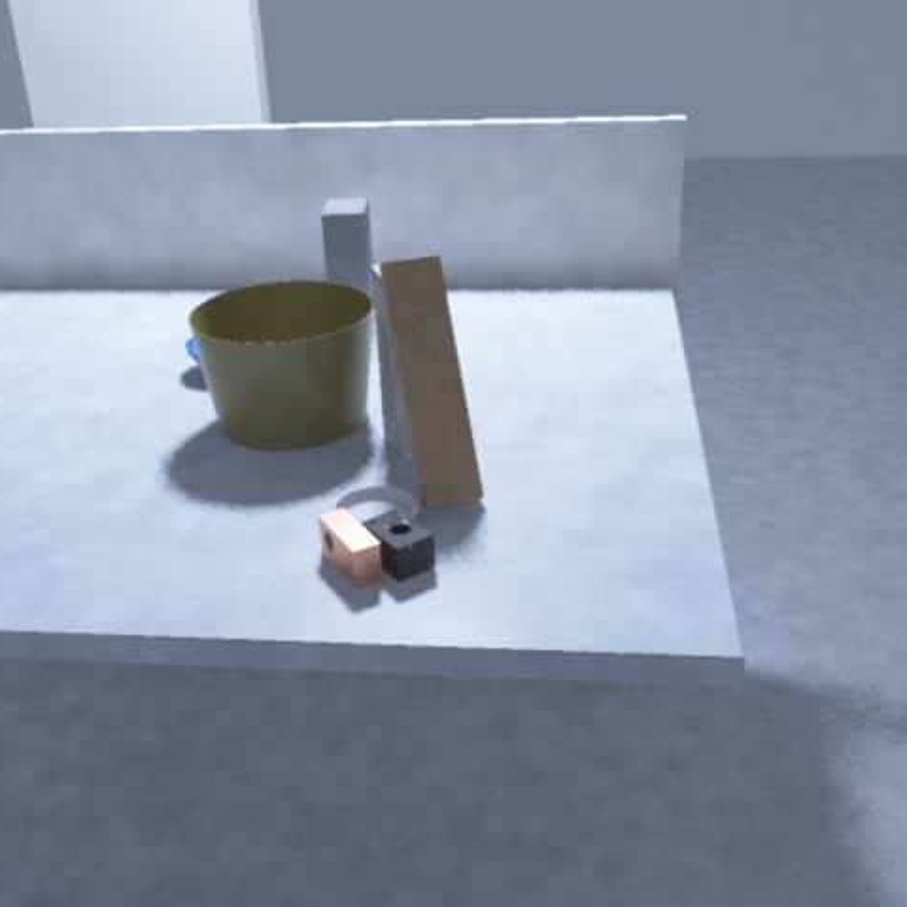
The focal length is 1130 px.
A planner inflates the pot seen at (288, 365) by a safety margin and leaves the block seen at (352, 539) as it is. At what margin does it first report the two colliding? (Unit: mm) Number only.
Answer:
211
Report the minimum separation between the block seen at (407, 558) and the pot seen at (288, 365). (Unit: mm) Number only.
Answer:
225
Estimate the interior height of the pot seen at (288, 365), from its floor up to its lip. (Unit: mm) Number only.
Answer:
129
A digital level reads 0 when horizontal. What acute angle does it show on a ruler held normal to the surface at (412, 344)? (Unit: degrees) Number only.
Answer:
30
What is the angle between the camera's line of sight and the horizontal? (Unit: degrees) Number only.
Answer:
27
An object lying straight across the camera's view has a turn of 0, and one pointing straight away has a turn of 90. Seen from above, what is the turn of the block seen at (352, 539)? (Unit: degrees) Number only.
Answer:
59
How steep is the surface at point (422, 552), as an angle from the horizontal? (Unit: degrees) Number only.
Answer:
89
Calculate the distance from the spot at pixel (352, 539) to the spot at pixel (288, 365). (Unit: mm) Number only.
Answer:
272
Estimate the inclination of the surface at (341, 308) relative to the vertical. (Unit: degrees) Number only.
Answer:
7
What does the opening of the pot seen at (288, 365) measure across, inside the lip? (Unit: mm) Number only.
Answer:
209
